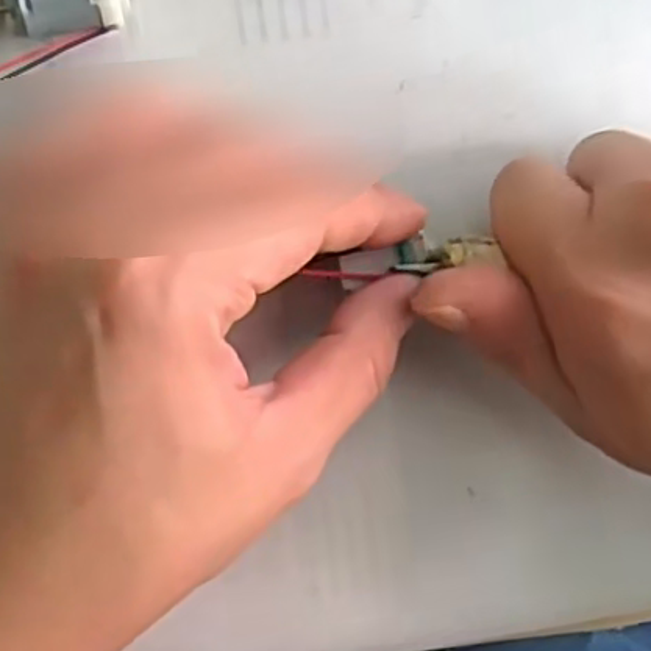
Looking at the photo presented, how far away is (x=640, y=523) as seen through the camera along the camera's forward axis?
26.2 cm

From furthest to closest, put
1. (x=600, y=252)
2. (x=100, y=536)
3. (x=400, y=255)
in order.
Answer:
1. (x=400, y=255)
2. (x=600, y=252)
3. (x=100, y=536)

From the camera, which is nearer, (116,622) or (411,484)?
(116,622)

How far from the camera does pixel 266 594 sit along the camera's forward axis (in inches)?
9.65

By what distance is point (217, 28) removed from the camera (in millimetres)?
244

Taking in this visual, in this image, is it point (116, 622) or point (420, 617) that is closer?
point (116, 622)

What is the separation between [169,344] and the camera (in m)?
0.17

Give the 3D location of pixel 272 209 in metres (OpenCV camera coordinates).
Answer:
(-0.012, -0.026, 0.206)

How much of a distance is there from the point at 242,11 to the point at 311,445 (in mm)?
119

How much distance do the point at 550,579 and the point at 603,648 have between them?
0.559ft

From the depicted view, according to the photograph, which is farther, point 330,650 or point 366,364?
point 330,650

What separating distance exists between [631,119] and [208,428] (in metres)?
0.16

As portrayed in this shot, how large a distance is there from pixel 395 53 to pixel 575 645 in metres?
0.28

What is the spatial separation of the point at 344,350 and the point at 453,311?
27mm

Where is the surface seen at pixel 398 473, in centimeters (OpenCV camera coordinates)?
(2.0, 4.1, 24.8)

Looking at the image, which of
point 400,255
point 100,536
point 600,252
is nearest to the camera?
point 100,536

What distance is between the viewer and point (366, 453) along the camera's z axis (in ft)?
0.81

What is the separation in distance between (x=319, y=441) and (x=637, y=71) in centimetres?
14.4

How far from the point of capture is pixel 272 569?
0.24 metres

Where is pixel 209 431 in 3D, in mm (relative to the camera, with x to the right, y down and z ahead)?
(-23, 21, 181)

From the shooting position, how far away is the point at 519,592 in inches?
10.20

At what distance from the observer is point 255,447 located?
7.55 inches

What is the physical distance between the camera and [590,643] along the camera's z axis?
15.83 inches
